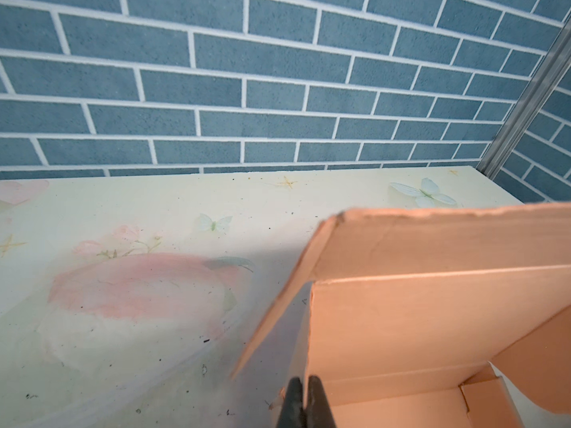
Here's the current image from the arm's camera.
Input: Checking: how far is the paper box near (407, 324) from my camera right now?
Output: ~11.7 cm.
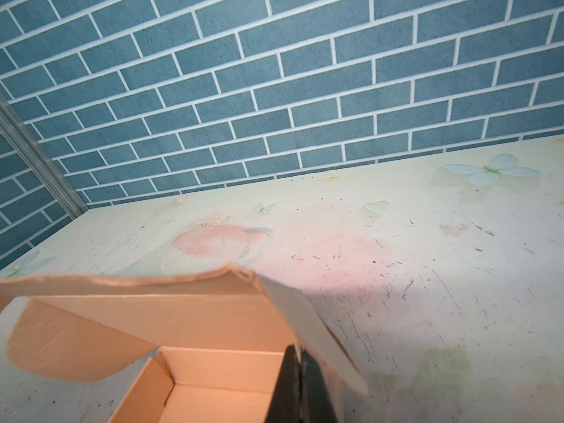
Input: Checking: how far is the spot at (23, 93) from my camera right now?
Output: ~56.1 cm.
